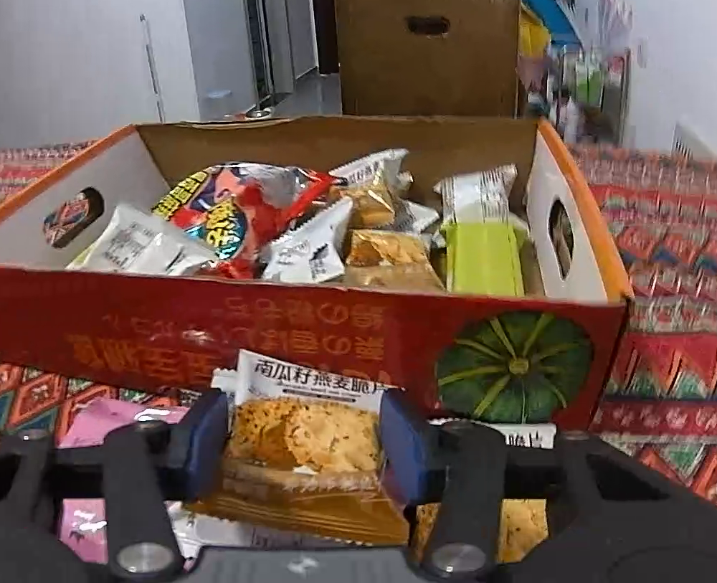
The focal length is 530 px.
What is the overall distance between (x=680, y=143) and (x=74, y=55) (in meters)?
2.94

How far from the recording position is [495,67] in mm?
984

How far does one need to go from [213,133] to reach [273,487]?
32.9cm

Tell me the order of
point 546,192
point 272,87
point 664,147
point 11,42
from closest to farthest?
1. point 546,192
2. point 664,147
3. point 11,42
4. point 272,87

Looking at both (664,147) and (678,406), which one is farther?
(664,147)

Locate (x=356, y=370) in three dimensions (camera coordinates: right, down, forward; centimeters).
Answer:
(0.0, 3.0, 19.9)

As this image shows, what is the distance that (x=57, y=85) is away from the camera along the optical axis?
103.33 inches

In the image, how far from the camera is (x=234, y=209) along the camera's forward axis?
1.004 ft

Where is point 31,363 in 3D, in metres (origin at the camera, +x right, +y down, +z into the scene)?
(-0.172, 0.040, 0.244)

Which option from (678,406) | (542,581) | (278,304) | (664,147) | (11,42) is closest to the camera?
(542,581)

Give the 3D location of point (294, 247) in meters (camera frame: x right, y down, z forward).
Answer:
(-0.036, -0.024, 0.296)

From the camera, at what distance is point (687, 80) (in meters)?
1.11

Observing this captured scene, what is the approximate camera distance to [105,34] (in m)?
2.42

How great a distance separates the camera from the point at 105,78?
2566 millimetres

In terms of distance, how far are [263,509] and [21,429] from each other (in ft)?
0.54

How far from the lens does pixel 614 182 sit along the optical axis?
0.42 metres

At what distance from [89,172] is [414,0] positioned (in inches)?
34.58

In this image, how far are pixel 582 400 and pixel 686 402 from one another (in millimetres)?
73

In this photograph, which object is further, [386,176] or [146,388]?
[386,176]

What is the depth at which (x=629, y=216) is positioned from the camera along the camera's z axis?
36.9 cm

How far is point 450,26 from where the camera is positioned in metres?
0.98

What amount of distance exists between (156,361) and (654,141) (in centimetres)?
159.5
